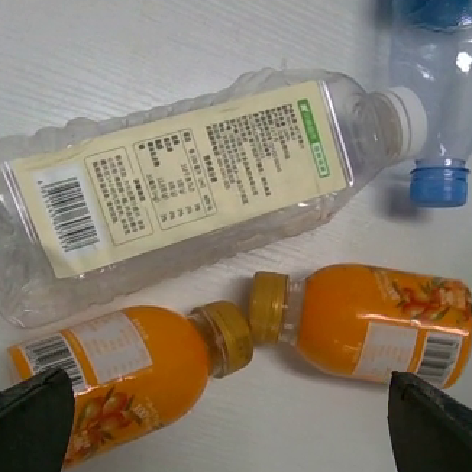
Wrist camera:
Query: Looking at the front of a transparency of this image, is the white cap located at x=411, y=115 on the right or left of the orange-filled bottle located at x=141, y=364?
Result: right
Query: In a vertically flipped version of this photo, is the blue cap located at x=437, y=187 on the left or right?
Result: right
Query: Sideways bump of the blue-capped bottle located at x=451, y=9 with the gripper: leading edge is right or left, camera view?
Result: right
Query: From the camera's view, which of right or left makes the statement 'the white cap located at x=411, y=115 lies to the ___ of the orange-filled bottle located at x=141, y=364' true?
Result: right
